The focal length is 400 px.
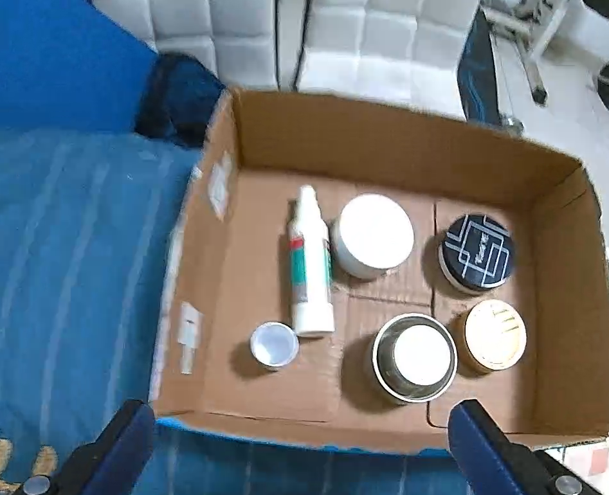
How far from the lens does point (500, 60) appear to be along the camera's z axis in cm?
158.9

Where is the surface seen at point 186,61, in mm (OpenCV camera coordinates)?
(-253, -410, 765)

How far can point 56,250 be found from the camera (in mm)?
361

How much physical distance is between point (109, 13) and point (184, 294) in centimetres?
76.5

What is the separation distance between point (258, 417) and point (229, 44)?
0.781m

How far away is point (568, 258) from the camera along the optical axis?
1.029 feet

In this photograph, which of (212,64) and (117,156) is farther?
(212,64)

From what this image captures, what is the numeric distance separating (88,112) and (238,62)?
378mm

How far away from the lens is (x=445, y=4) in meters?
0.764

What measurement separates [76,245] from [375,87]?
2.519 feet

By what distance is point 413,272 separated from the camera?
37.8 centimetres

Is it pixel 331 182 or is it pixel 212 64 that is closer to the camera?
pixel 331 182

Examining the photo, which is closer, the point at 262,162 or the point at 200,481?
the point at 200,481

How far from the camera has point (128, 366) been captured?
338 mm

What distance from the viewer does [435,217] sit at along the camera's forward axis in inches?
15.67

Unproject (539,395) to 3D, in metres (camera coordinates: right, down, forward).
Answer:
(0.233, 0.140, 0.320)

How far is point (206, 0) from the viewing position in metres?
0.697

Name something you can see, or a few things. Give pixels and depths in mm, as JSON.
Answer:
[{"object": "black tin", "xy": [478, 252], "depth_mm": 346}, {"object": "cardboard box", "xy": [564, 299], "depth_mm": 310}, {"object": "steel cup", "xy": [415, 358], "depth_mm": 294}]
